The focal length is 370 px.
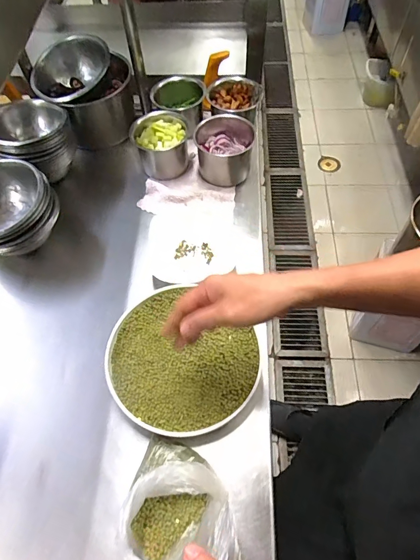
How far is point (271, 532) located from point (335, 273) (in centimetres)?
33.9

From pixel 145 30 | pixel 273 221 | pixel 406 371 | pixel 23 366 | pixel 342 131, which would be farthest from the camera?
pixel 342 131

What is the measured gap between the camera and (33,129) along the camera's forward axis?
2.509 ft

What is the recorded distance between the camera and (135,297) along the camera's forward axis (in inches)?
26.50

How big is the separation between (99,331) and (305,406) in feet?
3.064

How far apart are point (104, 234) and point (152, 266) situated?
0.418 feet

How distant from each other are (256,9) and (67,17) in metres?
0.547

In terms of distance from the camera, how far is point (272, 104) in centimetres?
225.0

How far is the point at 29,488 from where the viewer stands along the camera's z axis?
1.723 feet

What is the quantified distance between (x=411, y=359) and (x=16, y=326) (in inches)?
52.77

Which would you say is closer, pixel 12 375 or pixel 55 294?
pixel 12 375

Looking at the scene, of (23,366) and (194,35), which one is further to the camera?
(194,35)

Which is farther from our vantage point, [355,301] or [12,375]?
[12,375]

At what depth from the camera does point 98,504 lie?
505mm

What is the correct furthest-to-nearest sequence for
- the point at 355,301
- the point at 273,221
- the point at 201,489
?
the point at 273,221 > the point at 201,489 > the point at 355,301

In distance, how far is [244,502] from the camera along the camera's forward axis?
0.491m

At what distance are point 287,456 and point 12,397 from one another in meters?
0.985

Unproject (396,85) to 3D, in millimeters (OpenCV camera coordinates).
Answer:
(873, -905, 1750)

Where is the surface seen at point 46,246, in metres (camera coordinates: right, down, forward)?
(-0.313, -0.064, 0.719)

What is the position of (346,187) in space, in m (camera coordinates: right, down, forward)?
(0.692, -0.469, 1.893)

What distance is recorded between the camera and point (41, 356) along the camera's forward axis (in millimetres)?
634

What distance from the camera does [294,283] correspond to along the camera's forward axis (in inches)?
14.85

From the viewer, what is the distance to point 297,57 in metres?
2.468
